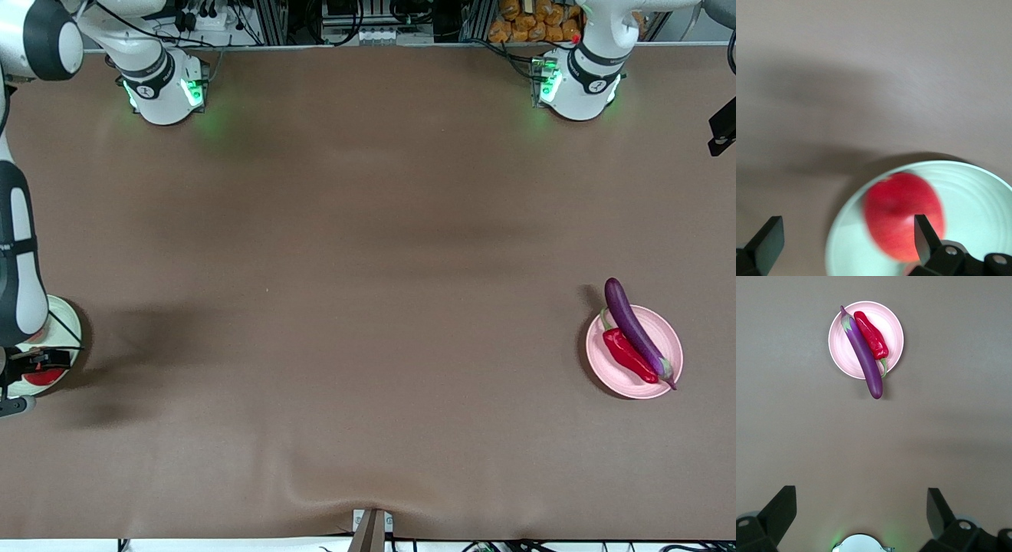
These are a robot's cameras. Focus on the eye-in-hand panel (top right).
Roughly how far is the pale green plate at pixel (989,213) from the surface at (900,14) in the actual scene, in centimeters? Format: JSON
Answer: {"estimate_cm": 23.2}
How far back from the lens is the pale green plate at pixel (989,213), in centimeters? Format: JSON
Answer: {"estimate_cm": 25.5}
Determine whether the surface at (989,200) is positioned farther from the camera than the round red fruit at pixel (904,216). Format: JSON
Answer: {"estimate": true}
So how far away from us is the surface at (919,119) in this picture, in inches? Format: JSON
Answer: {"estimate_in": 9.2}
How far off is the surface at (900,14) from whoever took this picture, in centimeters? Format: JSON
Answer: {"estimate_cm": 21.3}
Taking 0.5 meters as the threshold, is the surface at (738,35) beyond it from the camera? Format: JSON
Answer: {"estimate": false}
